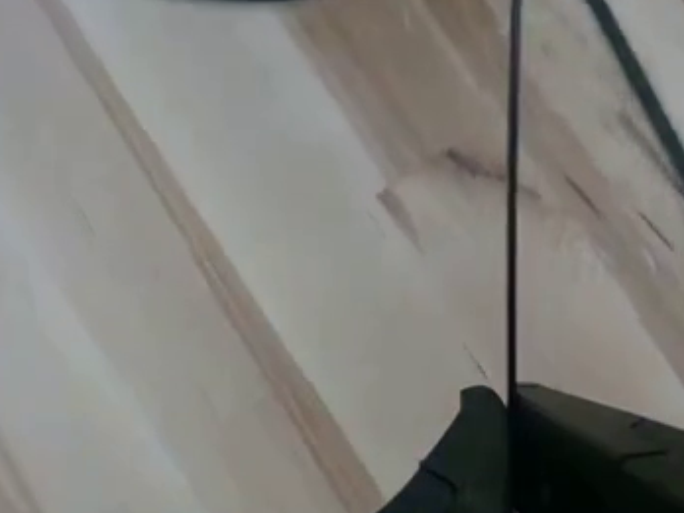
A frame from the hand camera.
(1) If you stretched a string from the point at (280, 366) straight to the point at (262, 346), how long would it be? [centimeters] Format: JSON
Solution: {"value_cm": 0.7}
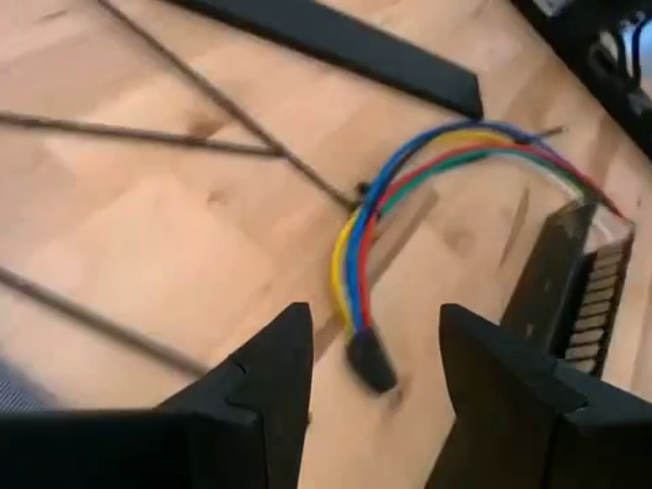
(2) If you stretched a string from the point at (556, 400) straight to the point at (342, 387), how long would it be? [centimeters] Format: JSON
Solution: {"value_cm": 19.0}
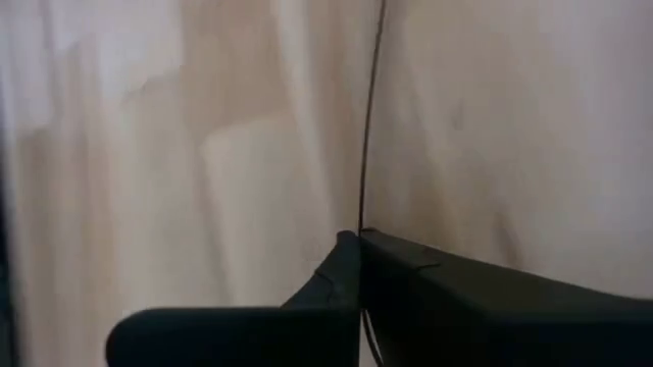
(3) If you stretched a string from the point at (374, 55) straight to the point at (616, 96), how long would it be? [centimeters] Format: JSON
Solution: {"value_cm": 7.1}
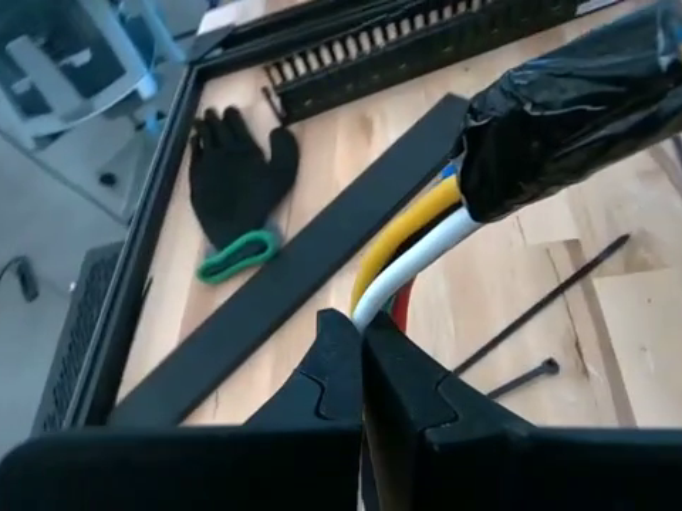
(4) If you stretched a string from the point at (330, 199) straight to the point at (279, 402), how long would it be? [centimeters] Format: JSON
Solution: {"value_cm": 34.8}
